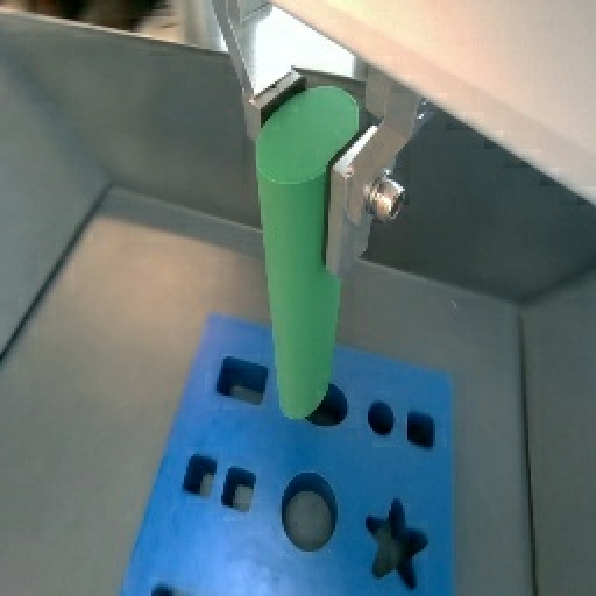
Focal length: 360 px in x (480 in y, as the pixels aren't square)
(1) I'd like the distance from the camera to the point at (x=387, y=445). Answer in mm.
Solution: Its depth is about 297 mm.
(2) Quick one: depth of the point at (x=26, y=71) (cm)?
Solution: Estimated at 40.7 cm.
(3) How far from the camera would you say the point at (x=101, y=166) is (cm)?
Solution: The depth is 48.2 cm.
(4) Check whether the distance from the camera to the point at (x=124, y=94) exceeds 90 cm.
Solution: No.
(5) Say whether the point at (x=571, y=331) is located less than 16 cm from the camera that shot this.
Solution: No.
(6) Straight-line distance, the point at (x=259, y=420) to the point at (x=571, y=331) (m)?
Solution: 0.306 m
